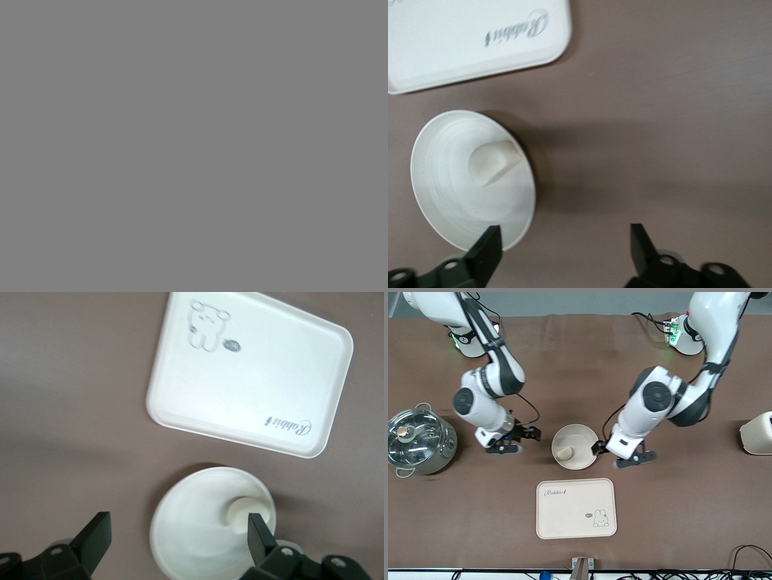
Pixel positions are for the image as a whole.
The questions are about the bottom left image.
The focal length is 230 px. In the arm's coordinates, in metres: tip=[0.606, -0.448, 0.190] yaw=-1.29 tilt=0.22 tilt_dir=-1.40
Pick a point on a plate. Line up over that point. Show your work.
Plate: at (198, 532)
Where the gripper would land: (159, 466)
Offset right in the image ≈ 0.058 m
Offset up in the image ≈ -0.109 m
Image right, in the arm's axes = (cos(yaw), sin(yaw)) = (cos(-1.29), sin(-1.29)) = (0.277, -0.961)
Image up, in the arm's axes = (-sin(yaw), cos(yaw)) = (0.961, 0.277)
Move = offset right × image right + offset up × image up = 0.058 × (0.277, -0.961) + (-0.109) × (0.961, 0.277) = (-0.089, -0.086) m
Target = tip + move = (0.606, -0.448) + (-0.089, -0.086) = (0.517, -0.534) m
Distance to move = √((-0.089)² + (-0.086)²) = 0.124 m
Lined up before the move (within 0.02 m)? 0.124 ≥ 0.02, so no
